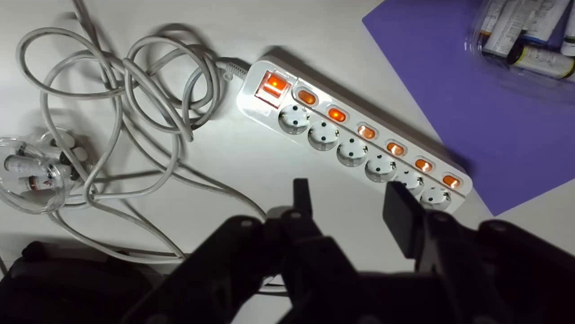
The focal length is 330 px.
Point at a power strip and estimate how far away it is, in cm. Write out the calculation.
Location: (284, 100)
Edges: (245, 77), (461, 203)
Span in pixels = √((461 − 245)² + (203 − 77)²) = 250 px
Real span ≈ 31.4 cm
Distance from the camera = focal length × real span / span in pixels = 330 × 31.4 / 250 = 41.4 cm
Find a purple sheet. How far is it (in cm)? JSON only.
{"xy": [506, 129], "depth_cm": 41.4}
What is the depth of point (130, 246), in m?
0.583
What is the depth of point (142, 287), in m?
0.571
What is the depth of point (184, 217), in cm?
53.8
